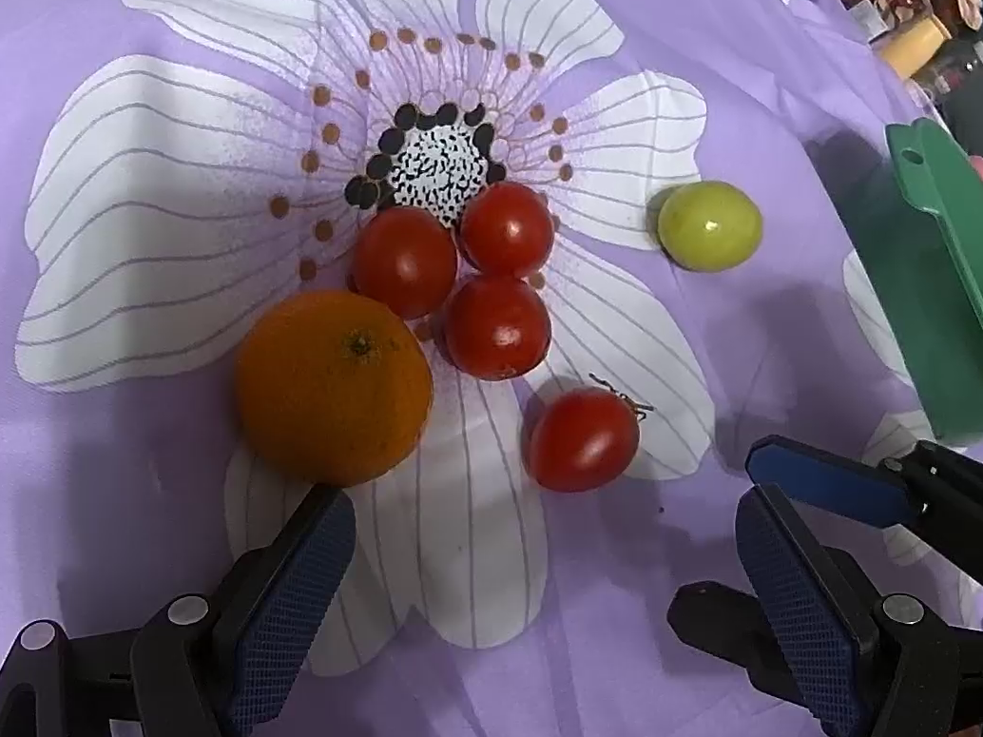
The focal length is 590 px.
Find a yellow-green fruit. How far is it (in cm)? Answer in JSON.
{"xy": [707, 225], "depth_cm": 20.2}
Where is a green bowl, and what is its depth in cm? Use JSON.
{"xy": [973, 290], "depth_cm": 20.9}
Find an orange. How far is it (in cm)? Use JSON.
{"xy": [332, 383], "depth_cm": 10.4}
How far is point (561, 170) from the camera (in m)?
0.196
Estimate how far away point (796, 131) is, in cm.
31.6
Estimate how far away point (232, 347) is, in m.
0.115
